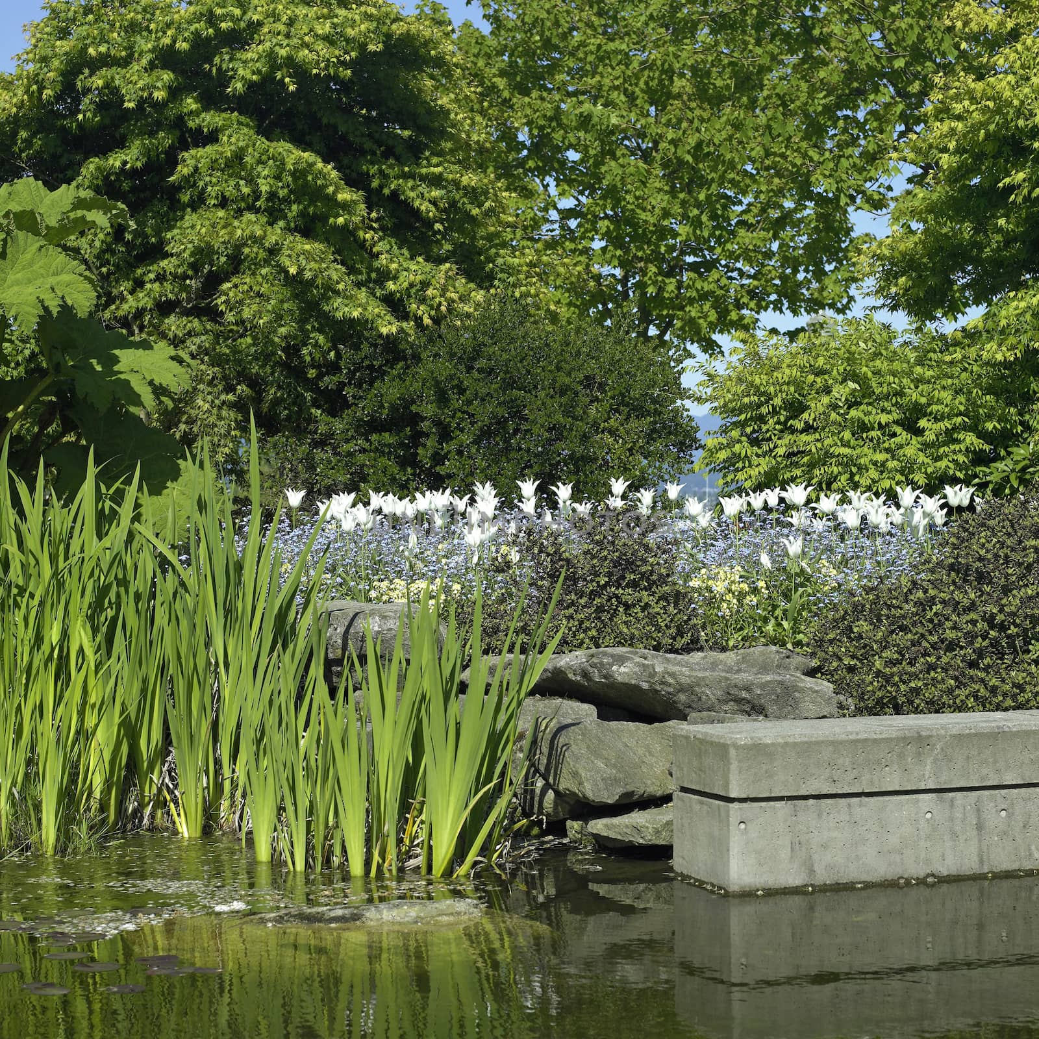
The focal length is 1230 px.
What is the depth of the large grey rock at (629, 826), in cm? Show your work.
Edges: (587, 827), (673, 825)
Real size: about 34.2 cm
Size in pixels = sqrt((673 - 587)^2 + (827 - 825)^2) = 86 px
Depth = focal length * real size / size in pixels = 1230 * 34.2 / 86 = 489.1 cm
